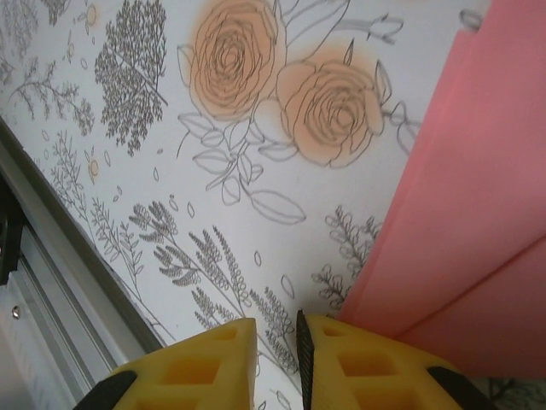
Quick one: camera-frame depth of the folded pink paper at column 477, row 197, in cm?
7
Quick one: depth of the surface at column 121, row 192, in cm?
15
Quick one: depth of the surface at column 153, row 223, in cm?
14
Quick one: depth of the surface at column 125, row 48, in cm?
14
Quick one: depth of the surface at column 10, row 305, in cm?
26
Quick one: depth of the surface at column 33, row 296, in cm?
24
